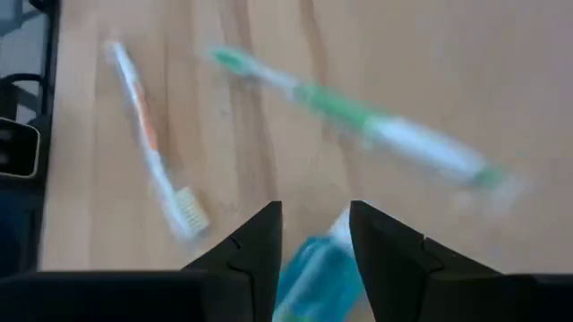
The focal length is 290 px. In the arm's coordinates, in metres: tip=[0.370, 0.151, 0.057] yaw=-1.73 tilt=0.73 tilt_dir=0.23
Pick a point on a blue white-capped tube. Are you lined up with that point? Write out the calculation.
Blue white-capped tube: pixel (319, 267)
Where the gripper would land if it went straight down: (337, 224)
Gap right in the image ~ -0.009 m
Gap up in the image ~ -0.022 m
Image right, in the arm's axes = (cos(yaw), sin(yaw)) = (cos(-1.73), sin(-1.73)) = (-0.159, -0.987)
Image up, in the arm's axes = (-sin(yaw), cos(yaw)) = (0.987, -0.159)
Move = gap right * image right + gap up * image up = -0.009 * (-0.159, -0.987) + (-0.022) * (0.987, -0.159) = (-0.020, 0.012) m
Target = tip + move = (0.370, 0.151) + (-0.020, 0.012) = (0.350, 0.163) m
Length of the move = sqrt((-0.020)**2 + 0.012**2) = 0.023 m
Lined up (within 0.02 m)? 0.023 >= 0.02, so no
